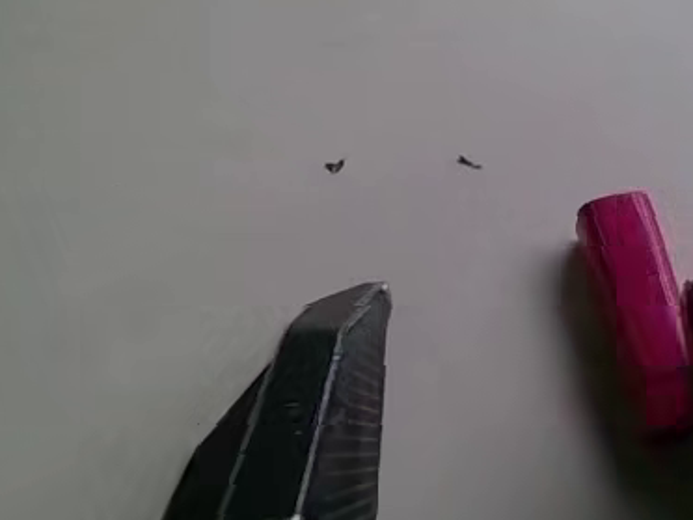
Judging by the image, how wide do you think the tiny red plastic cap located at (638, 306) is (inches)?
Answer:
0.4 inches
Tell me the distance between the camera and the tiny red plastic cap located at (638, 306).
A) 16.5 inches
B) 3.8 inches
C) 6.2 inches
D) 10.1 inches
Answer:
B)
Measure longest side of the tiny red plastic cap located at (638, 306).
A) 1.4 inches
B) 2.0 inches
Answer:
A)
